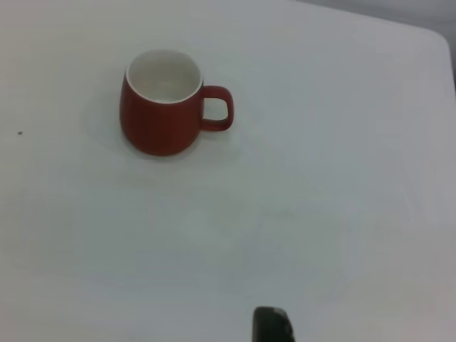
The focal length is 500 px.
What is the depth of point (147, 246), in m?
0.514
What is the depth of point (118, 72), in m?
0.637
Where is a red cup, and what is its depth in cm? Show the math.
Location: (165, 93)
Edge pixels: (147, 52), (191, 143)
Apparent span = √((191 − 147)² + (143 − 52)²) = 101 px
Physical span ≈ 11.1 cm
Distance = focal length × physical span ÷ apparent span = 500 × 11.1 ÷ 101 = 55.0 cm
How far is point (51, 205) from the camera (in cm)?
53.1
